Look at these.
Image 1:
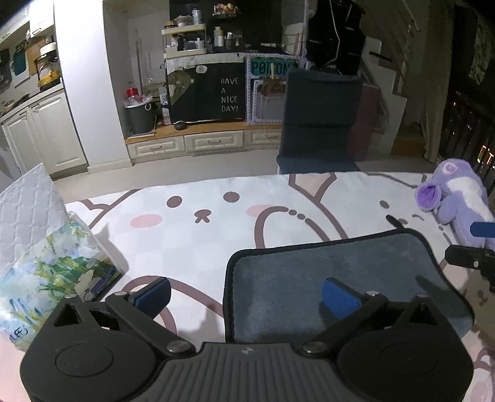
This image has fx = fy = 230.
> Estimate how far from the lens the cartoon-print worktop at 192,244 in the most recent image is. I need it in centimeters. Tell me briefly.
28.7 cm from the camera.
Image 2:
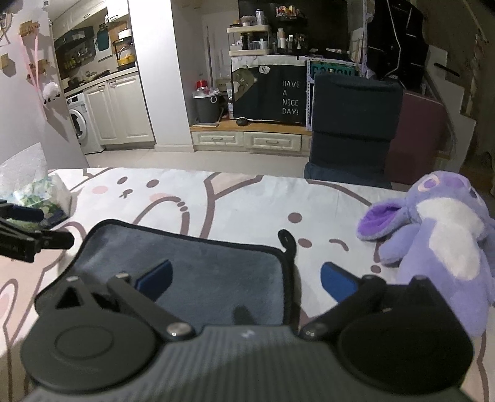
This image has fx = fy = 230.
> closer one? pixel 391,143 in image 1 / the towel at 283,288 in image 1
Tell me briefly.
The towel at 283,288 in image 1 is in front.
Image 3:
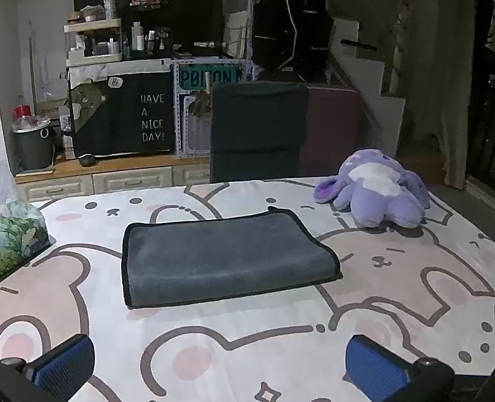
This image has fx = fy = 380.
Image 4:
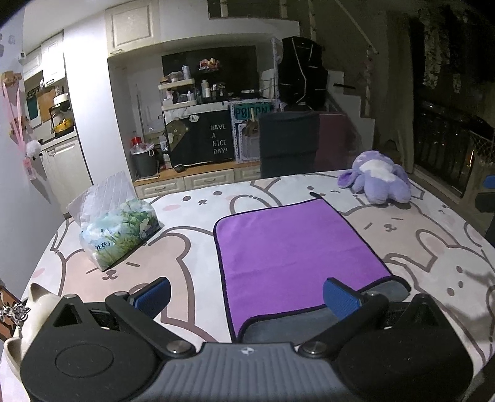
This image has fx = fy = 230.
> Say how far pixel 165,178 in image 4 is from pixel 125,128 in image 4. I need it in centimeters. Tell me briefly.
Roughly 65.0 cm.
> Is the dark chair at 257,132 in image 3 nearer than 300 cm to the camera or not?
Yes.
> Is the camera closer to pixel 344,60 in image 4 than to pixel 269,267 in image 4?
No.
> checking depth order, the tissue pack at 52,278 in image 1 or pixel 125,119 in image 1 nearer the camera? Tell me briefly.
Looks like the tissue pack at 52,278 in image 1.
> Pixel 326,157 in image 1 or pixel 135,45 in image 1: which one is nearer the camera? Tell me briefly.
Pixel 326,157 in image 1, I think.
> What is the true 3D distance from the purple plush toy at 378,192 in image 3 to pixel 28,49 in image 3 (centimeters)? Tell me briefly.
About 236.6 cm, straight-line.
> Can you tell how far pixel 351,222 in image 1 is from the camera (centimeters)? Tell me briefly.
31.7 cm, roughly.
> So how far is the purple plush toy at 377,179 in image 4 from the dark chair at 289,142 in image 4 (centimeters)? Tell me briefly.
About 80.8 cm, straight-line.
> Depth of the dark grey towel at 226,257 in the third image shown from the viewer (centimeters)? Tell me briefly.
Maybe 55.3 cm.
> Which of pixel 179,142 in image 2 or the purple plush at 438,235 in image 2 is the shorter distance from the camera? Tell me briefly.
The purple plush at 438,235 in image 2 is closer to the camera.
